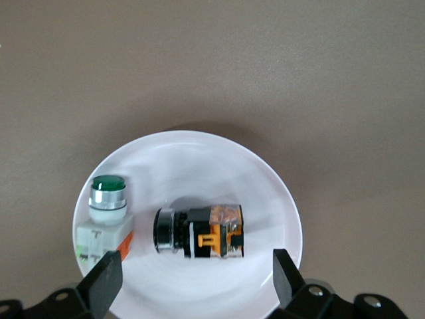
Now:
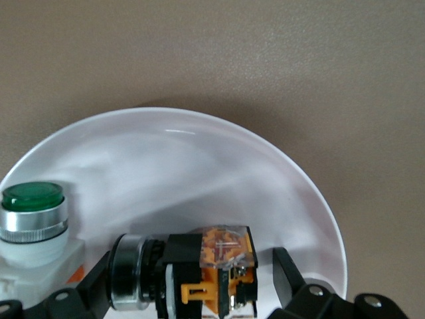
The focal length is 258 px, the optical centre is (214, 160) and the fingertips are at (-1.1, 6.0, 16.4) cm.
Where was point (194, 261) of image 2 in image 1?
[206, 220]
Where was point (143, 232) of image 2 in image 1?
[173, 207]
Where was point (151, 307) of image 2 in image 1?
[179, 251]
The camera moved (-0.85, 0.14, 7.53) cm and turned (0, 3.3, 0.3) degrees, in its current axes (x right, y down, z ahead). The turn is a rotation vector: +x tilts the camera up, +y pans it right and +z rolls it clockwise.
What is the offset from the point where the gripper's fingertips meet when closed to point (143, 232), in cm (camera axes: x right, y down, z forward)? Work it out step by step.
Match in image 1: (173, 207)
Lens distortion: small
Corrected for the turn = (173, 207) rotated by (0, -3.3, -0.3) degrees = (158, 208)
Disparity in y = 208 - 232 = -24 px
Pixels from centre = 208 - 160 = 48 px
Depth = (focal length * move down - pixels from centre * move ahead) / disparity = (258 * 0.14 - 48 * 7.53) / (-24) = (36.12 - 361.44) / (-24) = -325.32 / (-24) = 13.6 cm
Right of the camera = (x - centre x) * depth / focal length = (143 - 214) * 13.6 / 258 = -3.7 cm
Down from the camera = (y - centre y) * depth / focal length = (232 - 160) * 13.6 / 258 = 3.8 cm
From the fingertips = (right, down, depth) - fingertips = (-3.7, 3.8, 13.6) - (-1.1, 6.0, 16.4) = (-2.6, -2.2, -2.8) cm
Is that point where the fingertips would close? no
